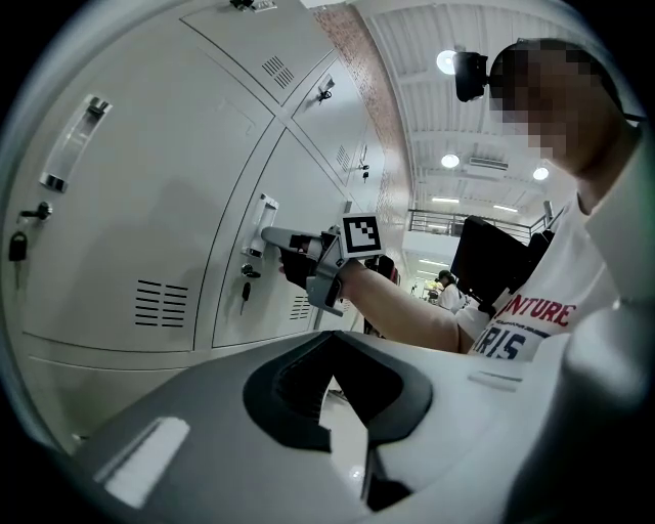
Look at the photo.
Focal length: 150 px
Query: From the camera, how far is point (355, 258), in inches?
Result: 8.3 in
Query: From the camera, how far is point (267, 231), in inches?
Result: 9.4 in
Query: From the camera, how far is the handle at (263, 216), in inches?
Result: 9.9 in
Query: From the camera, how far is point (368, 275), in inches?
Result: 9.0 in
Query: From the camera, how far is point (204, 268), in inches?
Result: 7.1 in
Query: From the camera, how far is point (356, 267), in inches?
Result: 9.1 in
